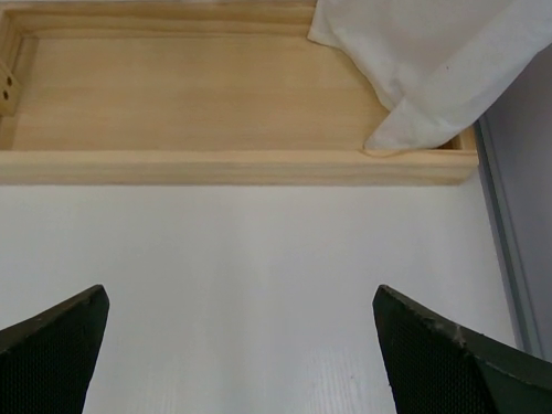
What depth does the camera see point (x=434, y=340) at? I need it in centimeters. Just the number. 10
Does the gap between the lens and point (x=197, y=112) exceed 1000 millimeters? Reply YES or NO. NO
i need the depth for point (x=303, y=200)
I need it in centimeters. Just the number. 49
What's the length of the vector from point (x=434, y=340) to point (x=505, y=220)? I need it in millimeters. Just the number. 470
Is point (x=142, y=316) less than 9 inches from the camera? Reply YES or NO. NO
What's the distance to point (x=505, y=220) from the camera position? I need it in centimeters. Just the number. 51
